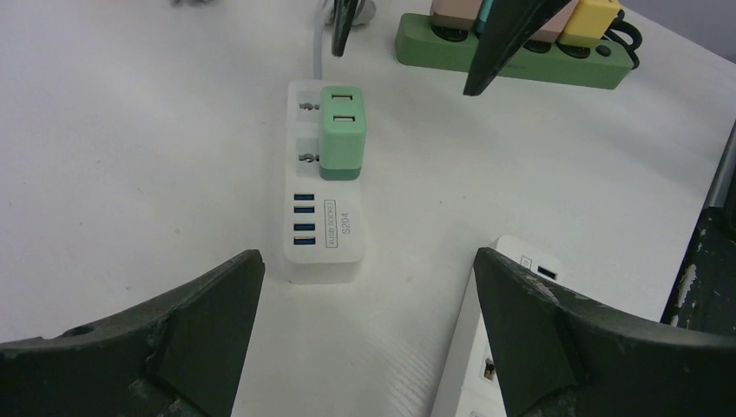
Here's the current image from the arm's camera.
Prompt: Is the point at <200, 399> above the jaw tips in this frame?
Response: No.

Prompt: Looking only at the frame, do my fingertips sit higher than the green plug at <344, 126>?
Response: No.

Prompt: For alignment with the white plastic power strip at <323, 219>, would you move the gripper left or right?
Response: Left.

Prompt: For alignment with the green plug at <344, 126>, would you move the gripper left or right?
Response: Left.

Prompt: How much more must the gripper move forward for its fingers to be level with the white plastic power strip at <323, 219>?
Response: 6.1 cm.

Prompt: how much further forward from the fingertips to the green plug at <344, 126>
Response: 8.9 cm.

